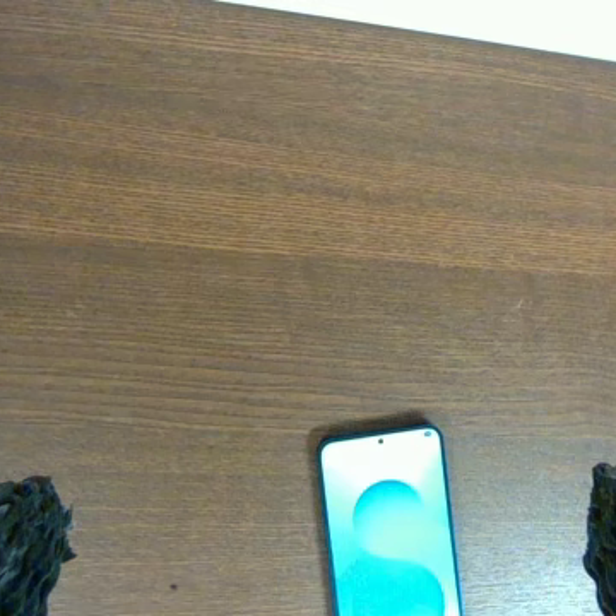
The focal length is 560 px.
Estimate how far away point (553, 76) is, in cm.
37.0
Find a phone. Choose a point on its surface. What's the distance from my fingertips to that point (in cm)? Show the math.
Where the fingertips would meet: pixel (324, 505), depth ≈ 9.5 cm
Phone: pixel (384, 467), depth ≈ 32.7 cm
Forward = object depth - fingertip depth = 32.7 - 9.5 = 23.2 cm
Right of the fingertips ≈ 3.3 cm
Down from the fingertips ≈ 6.0 cm
Total distance = sqrt(forward^2 + right^2 + down^2) = sqrt(23.2^2 + 3.3^2 + 6.0^2) = 24.2 cm
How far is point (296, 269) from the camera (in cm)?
33.3
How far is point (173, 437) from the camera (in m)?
0.315
